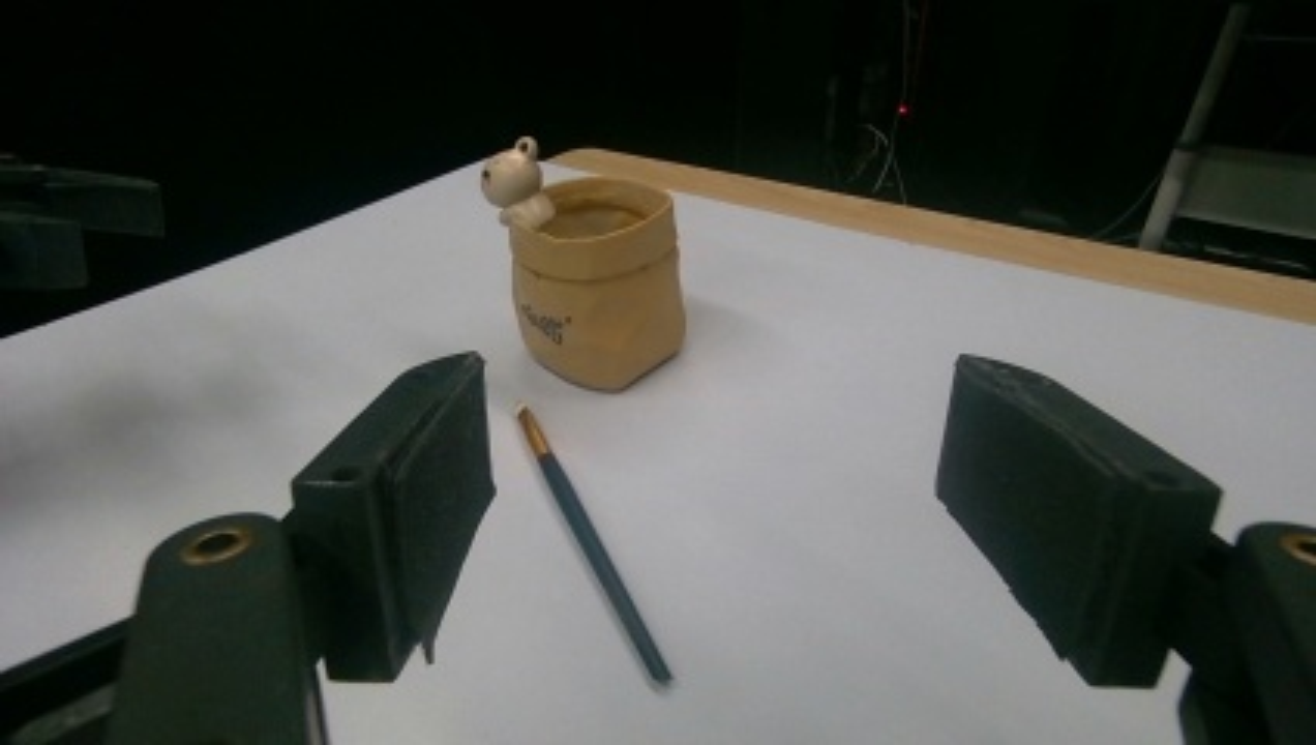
(1) How wide do my fingers need to spread to hold the tan cup at pixel (x=597, y=271) (cm)? No need to be exact. Spell it out.
Solution: eight centimetres
